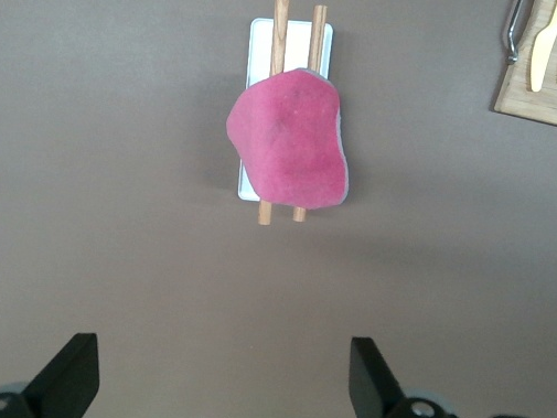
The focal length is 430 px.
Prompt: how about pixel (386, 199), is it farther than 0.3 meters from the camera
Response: Yes.

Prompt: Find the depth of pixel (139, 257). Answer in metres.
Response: Around 0.628 meters.

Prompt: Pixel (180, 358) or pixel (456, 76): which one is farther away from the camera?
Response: Pixel (180, 358).

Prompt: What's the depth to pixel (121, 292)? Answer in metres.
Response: Around 0.641 meters.

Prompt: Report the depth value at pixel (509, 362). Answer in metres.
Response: Around 0.680 meters.

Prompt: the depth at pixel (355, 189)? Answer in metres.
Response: Around 0.612 meters.

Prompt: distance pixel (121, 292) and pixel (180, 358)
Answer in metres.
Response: Around 0.140 meters.

